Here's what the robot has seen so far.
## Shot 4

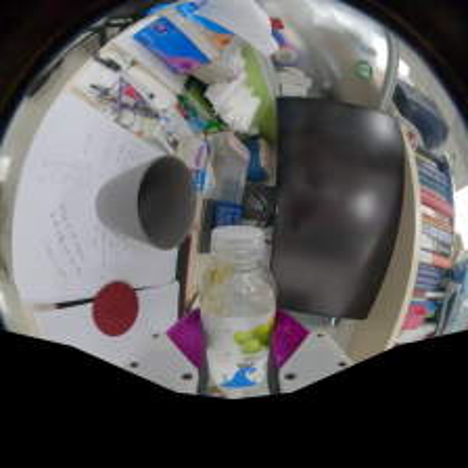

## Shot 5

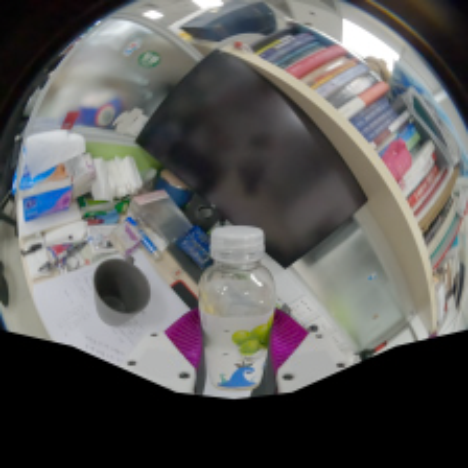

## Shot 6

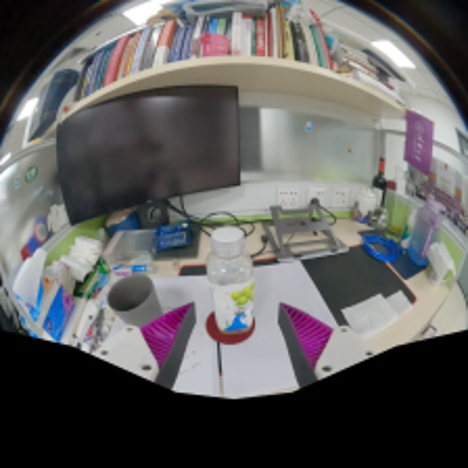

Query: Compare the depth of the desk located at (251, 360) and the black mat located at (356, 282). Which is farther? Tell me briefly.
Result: Probably the black mat.
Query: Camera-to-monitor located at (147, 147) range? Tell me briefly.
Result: 39.7 cm from the camera.
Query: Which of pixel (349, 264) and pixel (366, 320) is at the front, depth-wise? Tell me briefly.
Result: The closer one is pixel (366, 320).
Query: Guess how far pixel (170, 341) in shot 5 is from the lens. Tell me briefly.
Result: Somewhere near 8.5 cm.
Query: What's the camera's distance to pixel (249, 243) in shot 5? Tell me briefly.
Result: Roughly 9.6 cm.
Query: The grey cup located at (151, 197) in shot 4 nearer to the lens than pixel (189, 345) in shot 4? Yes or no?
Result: No.
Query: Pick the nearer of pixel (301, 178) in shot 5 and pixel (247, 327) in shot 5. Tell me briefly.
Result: Pixel (247, 327) in shot 5 is closer to the camera.
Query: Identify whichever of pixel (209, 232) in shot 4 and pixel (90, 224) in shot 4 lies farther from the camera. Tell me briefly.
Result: That would be pixel (209, 232) in shot 4.
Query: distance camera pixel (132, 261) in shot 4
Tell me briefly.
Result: Pixel (132, 261) in shot 4 sits about 23.1 cm away.
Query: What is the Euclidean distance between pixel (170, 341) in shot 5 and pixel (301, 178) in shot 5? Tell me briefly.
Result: About 41.3 cm apart.
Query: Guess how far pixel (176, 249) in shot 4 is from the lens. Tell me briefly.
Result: It's roughly 32.9 cm from the lens.
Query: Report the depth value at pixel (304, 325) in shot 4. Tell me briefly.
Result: It's 51.2 cm away.
